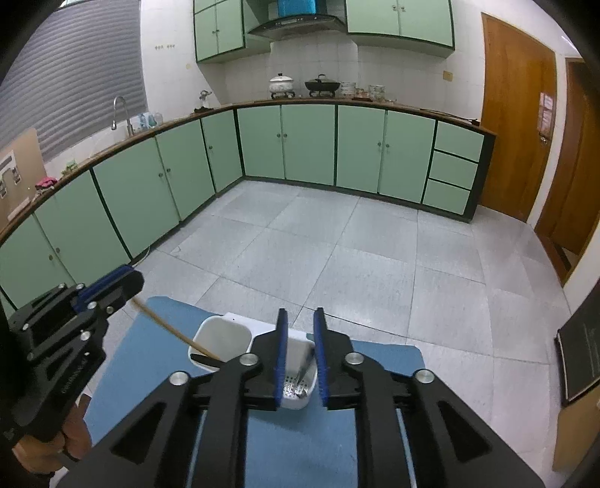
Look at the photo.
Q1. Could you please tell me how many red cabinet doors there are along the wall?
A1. The cabinet doors along the wall are actually pale green, not red.

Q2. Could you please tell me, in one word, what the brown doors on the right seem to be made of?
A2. Wood

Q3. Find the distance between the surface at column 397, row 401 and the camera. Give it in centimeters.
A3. ~6.3cm

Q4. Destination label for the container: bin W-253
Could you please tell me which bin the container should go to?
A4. The container should go to bin W-253.

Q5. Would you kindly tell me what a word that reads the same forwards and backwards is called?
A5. A word that reads the same forwards and backwards is called a palindrome.

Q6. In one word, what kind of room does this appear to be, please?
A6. Kitchen

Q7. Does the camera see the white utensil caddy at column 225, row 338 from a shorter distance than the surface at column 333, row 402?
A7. No

